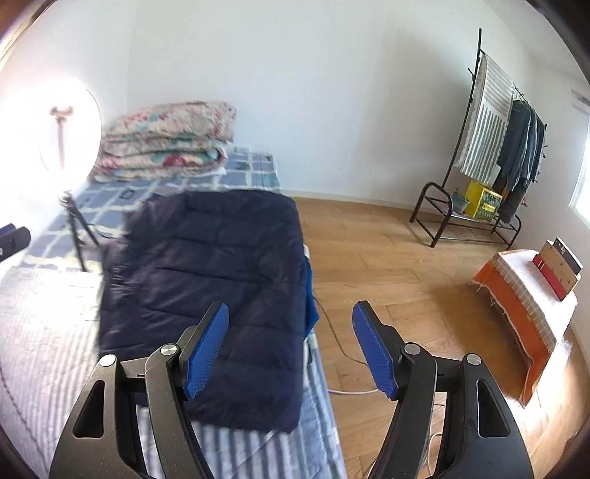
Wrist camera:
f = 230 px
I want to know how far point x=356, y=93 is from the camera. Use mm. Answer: 1217 mm.
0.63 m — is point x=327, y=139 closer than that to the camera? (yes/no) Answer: No.
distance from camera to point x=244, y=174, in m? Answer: 1.109 m.
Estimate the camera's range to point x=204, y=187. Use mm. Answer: 952 mm.
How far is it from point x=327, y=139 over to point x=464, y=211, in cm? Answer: 124.0 cm.
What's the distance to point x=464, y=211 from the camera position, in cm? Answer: 142.8 cm.
